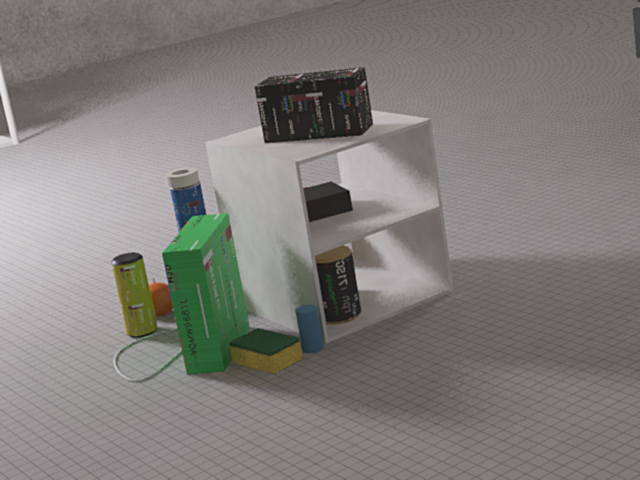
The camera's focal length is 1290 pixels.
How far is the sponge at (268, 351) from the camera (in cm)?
197.9
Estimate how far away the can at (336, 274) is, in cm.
202.2
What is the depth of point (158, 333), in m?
2.122
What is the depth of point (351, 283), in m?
2.015
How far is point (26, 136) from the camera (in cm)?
393.2
